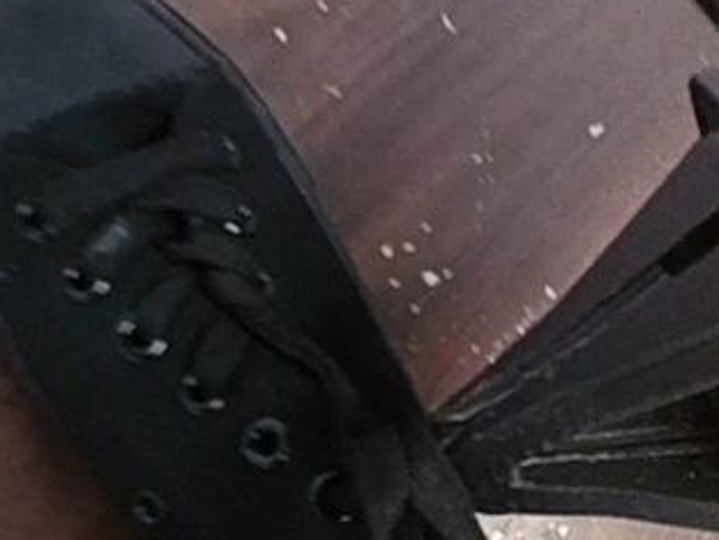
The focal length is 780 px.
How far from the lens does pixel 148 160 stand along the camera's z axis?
0.157 m

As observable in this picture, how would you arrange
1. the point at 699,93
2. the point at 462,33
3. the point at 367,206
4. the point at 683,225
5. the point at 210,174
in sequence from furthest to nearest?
the point at 462,33 → the point at 367,206 → the point at 210,174 → the point at 699,93 → the point at 683,225

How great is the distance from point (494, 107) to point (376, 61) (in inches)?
1.78

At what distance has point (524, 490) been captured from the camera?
132mm

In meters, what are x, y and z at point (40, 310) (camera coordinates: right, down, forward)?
(-0.064, 0.007, 0.147)

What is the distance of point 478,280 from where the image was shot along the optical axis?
239 millimetres

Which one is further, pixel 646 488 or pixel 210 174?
pixel 210 174

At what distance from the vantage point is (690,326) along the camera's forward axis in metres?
0.106

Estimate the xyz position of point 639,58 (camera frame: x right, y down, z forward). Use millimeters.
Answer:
(121, -92, 315)

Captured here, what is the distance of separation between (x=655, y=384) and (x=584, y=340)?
1.5 centimetres

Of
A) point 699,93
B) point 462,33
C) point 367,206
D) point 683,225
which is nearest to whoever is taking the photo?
point 683,225

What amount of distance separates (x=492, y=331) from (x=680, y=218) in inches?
4.63

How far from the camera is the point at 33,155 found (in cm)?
15.0

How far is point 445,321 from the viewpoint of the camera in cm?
22.9

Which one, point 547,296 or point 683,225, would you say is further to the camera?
point 547,296

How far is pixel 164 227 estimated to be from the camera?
0.156m

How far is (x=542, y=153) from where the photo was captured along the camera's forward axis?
0.269 metres

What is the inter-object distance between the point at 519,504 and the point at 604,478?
16 millimetres

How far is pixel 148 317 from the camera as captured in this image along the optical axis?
0.146m

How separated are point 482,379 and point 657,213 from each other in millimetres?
42

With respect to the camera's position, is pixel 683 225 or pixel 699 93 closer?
pixel 683 225

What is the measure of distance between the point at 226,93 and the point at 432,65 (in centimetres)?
10.4

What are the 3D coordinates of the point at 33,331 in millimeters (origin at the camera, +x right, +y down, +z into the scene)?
(-66, 12, 147)
